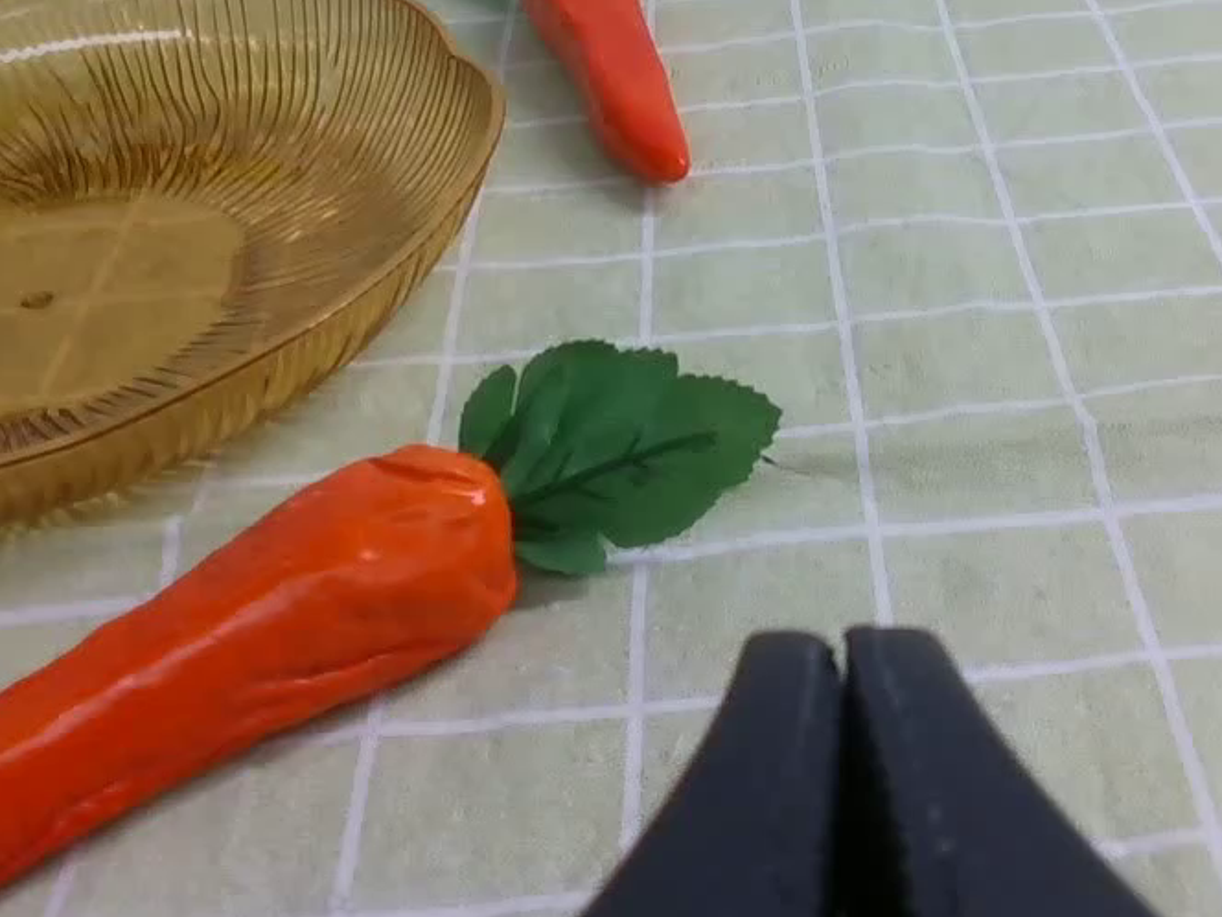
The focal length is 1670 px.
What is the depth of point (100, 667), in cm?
28.5
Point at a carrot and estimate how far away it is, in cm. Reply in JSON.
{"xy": [361, 582], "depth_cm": 29.4}
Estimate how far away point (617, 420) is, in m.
0.327
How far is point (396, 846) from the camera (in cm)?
28.2
